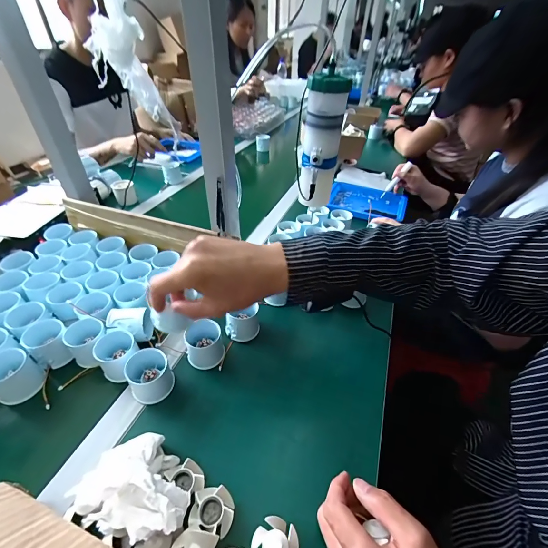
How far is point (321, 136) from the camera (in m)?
0.413
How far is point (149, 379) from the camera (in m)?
0.361
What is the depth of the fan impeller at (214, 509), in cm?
29.7
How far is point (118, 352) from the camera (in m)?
0.388
